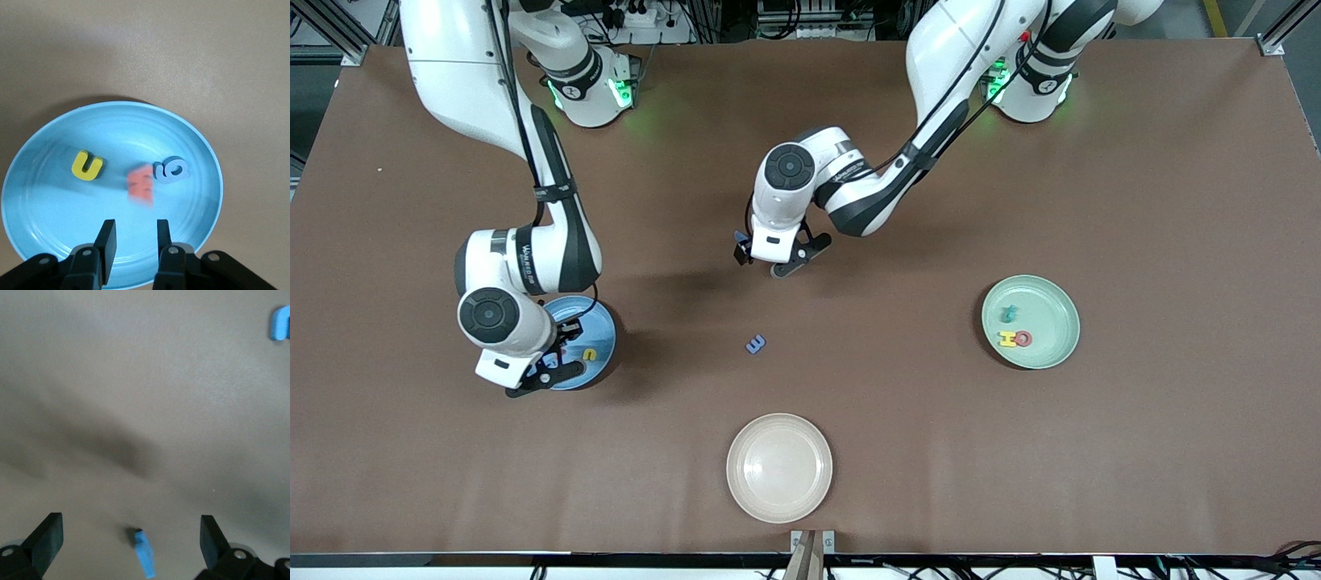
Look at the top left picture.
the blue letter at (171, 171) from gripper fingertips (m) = 0.08
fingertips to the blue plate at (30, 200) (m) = left: 0.10, up: 0.01, forward: 0.04
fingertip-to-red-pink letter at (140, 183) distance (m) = 0.07
